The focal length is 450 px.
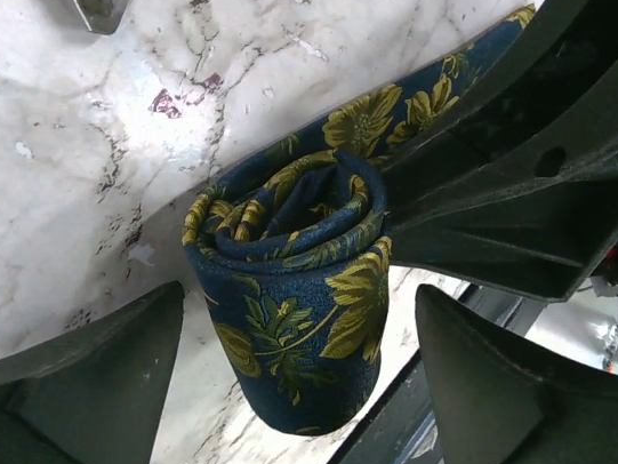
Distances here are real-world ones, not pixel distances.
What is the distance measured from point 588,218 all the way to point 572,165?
0.116 ft

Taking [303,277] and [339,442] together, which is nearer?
[303,277]

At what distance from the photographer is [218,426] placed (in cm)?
18.5

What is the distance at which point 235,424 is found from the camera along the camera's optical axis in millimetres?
192

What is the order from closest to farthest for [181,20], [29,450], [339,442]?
1. [29,450]
2. [181,20]
3. [339,442]

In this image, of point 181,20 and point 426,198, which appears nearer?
point 181,20

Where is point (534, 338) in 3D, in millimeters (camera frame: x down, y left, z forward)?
(104, -220, 429)

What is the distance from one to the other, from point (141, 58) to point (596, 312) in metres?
0.633

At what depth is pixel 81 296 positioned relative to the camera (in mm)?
132

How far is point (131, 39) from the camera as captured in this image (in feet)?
0.398

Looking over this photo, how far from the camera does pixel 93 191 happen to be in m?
0.126

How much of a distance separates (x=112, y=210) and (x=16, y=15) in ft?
0.172

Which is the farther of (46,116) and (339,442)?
(339,442)

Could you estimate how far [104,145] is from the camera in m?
0.125

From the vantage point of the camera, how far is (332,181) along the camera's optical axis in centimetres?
15.5

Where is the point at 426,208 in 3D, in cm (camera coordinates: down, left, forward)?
(-0.8, -3.9, 14.7)

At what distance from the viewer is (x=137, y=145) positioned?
0.131 metres

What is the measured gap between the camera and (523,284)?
0.161 meters

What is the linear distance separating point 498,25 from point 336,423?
20.7 centimetres

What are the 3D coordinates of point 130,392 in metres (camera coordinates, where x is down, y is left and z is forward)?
(0.039, 0.043, 0.108)

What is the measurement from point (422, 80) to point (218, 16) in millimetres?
96

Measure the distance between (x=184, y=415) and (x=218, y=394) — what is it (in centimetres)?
1.5

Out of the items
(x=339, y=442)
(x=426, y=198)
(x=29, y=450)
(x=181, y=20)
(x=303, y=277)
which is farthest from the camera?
(x=339, y=442)
